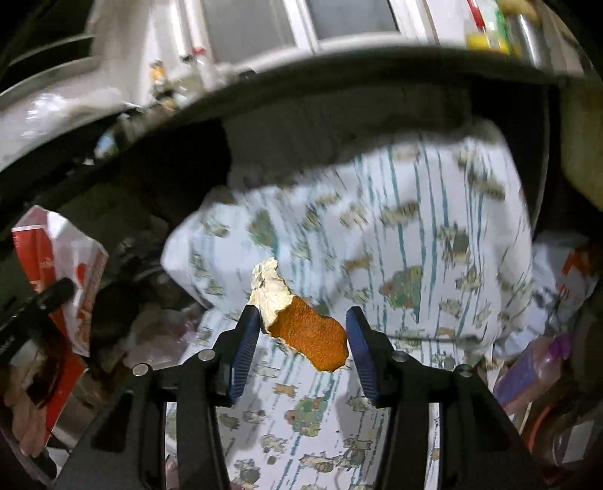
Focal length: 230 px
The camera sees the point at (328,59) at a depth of 185 millimeters.
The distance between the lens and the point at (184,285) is 484 millimeters.
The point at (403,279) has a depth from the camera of 299 millimeters.
